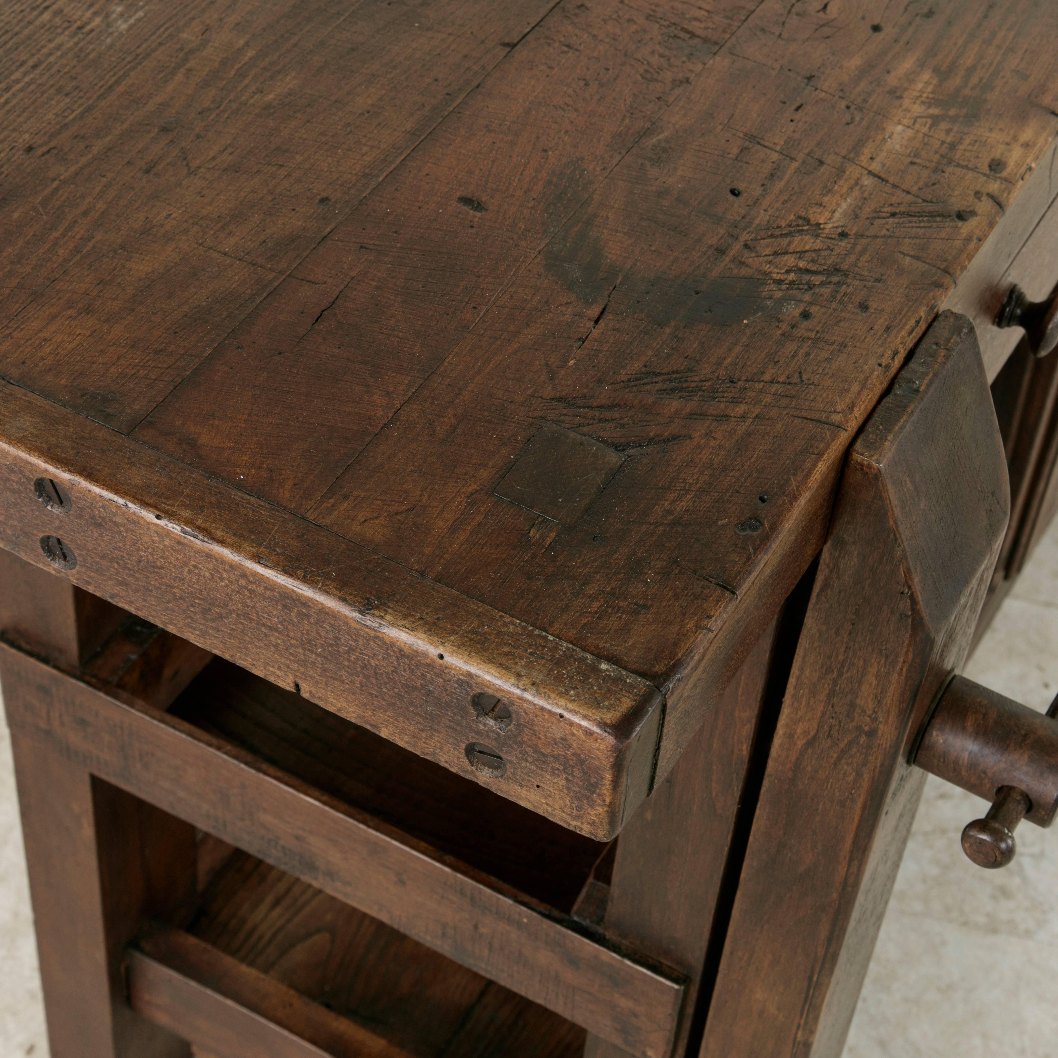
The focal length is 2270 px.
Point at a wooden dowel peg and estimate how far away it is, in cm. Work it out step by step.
Position in the image: (997, 830)
Edges: (977, 863), (1019, 790)
Size in pixels = √((1019 − 977)² + (863 − 790)²) = 84 px
Actual size ≈ 5.0 cm
Depth = focal length × actual size ÷ size in pixels = 2270 × 5.0 ÷ 84 = 135.1 cm
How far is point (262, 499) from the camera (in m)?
1.191
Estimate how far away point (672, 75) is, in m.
1.446
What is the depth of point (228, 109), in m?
1.393
